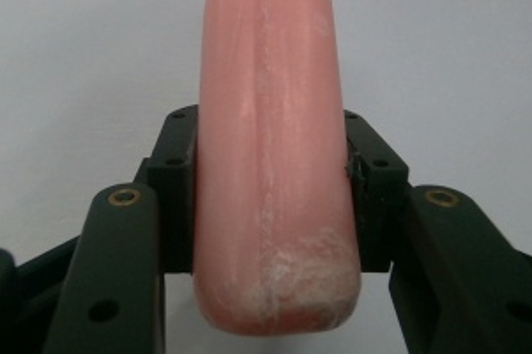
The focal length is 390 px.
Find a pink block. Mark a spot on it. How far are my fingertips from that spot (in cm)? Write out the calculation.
Where the fingertips would meet: pixel (269, 172), depth ~ 11.4 cm
Pink block: pixel (276, 253), depth ~ 7.2 cm
Forward = object depth - fingertip depth = 7.2 - 11.4 = -4.2 cm
Right of the fingertips ~ -0.2 cm
Down from the fingertips ~ 1.3 cm
Straight-line distance = sqrt(forward**2 + right**2 + down**2) = sqrt((-4.2)**2 + (-0.2)**2 + 1.3**2) = 4.4 cm
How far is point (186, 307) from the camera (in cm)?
12.6
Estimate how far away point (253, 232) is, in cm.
7.4
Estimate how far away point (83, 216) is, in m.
0.134
